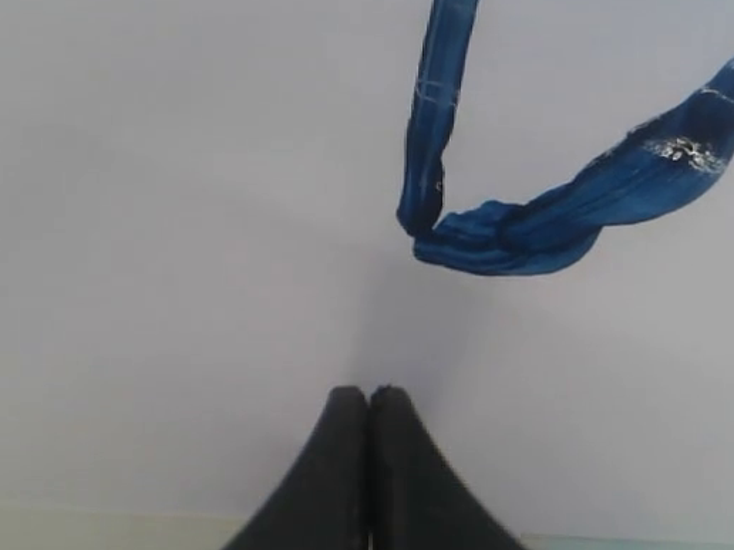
Measured point to point, the surface at [515, 175] and the surface at [111, 350] are 0.097 m apart.
Along the camera's viewing axis, the surface at [40, 90] is 0.146 m out.
As far as I can tell, the surface at [673, 466] is 0.154 m from the camera.
As the crow flies, the surface at [673, 466] to the surface at [549, 499] is 0.030 m.
Depth comparison of the surface at [111, 350] and the surface at [515, 175]: the farther is the surface at [515, 175].
From the lens, the surface at [148, 220] is about 0.144 m away.
The surface at [549, 499] is at a depth of 0.146 m.
Measured from the camera, the surface at [666, 523] is 0.151 m away.
